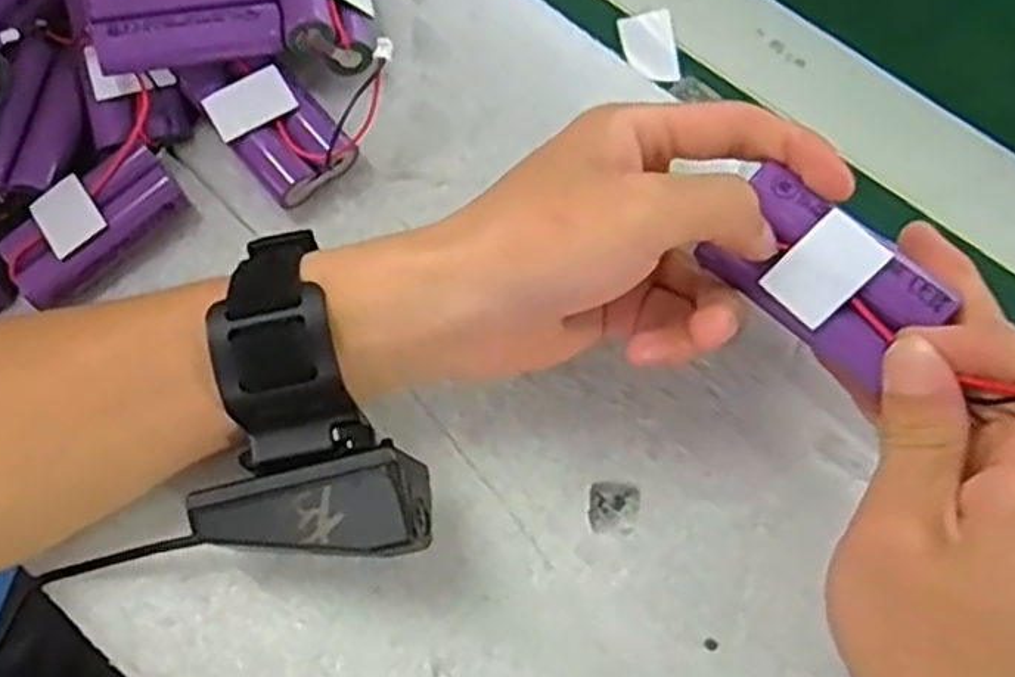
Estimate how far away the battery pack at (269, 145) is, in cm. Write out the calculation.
Endpoints: (187, 71), (305, 202)
Physical size ≈ 6.5 cm
Apparent size = sqrt((305 - 187)^2 + (202 - 71)^2) = 176 px
Focal length ≈ 920 px
Distance = focal length * physical size / apparent size = 920 * 6.5 / 176 = 34.0 cm
